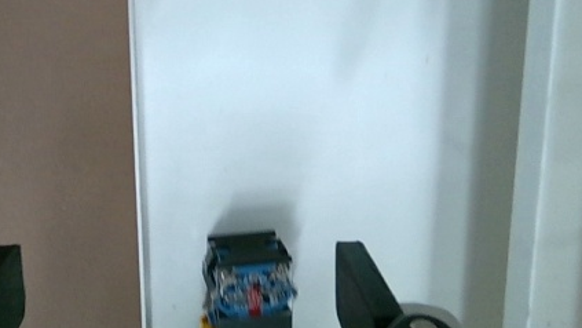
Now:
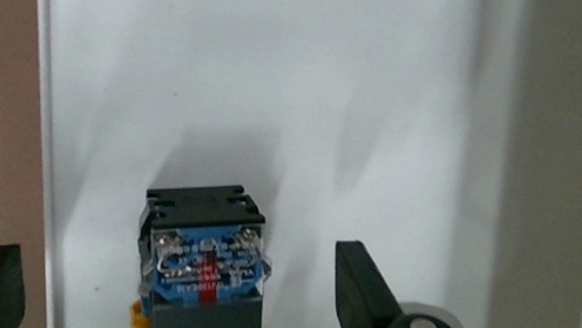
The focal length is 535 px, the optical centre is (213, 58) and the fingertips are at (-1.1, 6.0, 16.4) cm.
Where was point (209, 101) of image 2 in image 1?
[249, 173]
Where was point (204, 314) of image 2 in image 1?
[252, 324]
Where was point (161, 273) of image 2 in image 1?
[223, 297]
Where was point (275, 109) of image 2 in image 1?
[296, 175]
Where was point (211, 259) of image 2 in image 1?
[256, 287]
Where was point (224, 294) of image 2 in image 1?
[266, 310]
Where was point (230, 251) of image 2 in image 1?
[269, 280]
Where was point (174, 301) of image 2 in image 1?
[232, 316]
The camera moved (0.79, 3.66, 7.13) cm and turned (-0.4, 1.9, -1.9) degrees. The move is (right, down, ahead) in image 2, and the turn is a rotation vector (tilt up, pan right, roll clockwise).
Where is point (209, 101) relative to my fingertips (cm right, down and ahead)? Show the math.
In image 1: (249, 173)
Lens distortion: small
Without the rotation = (249, 173) rotated by (0.4, -1.9, 1.9) degrees = (227, 170)
Disparity in y = 170 - 101 = 69 px
Pixels from centre = 170 - 58 = 112 px
Depth = (focal length · move down - pixels from centre · move ahead) / disparity = (535 · 3.66 - 112 · 7.13) / 69 = (1958.1 - 798.56) / 69 = 1159.54 / 69 = 16.8 cm
Right of the camera = (x - centre x) · depth / focal length = (209 - 213) · 16.8 / 535 = -0.1 cm
Down from the camera = (y - centre y) · depth / focal length = (101 - 58) · 16.8 / 535 = 1.4 cm
From the fingertips = (right, down, depth) - fingertips = (-0.1, 1.4, 16.8) - (-1.1, 6.0, 16.4) = (1.0, -4.6, 0.4) cm
If I closed now, would that point be between the fingertips? no
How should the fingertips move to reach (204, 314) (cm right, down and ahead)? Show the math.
In image 1: (252, 324)
Lens distortion: small, but the shift is too small to rely on once the turn is undone
Depth ≈ 14.8 cm
Right of the camera = (x - centre x) · depth / focal length = (204 - 213) · 14.8 / 535 = -0.2 cm
Down from the camera = (y - centre y) · depth / focal length = (314 - 58) · 14.8 / 535 = 7.1 cm
From the fingertips = (right, down, depth) - fingertips = (-0.2, 7.1, 14.8) - (-1.1, 6.0, 16.4) = (0.9, 1.1, -1.6) cm
If I closed now, would that point be between the fingertips? yes
